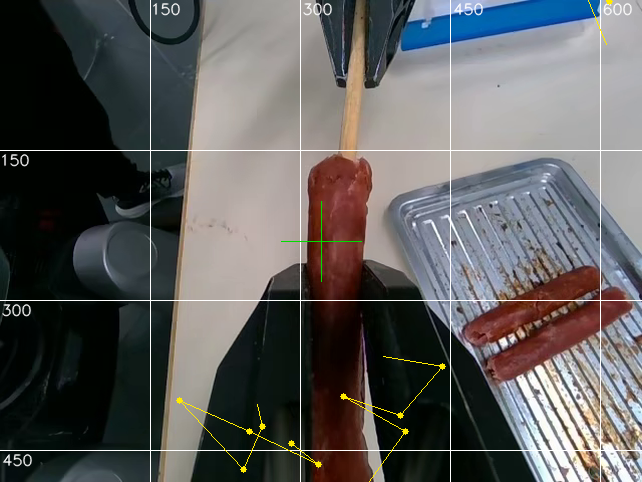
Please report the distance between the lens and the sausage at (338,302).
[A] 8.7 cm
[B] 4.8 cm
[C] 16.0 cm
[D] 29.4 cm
A
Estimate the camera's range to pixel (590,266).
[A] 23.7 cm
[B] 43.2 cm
A
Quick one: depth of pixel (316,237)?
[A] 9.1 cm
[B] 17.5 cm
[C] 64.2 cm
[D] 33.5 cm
A
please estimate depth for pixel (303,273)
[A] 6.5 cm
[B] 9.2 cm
B
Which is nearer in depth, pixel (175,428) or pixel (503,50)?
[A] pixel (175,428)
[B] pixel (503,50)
A
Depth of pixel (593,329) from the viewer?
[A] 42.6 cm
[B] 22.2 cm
B
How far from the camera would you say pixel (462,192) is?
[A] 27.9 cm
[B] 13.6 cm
A
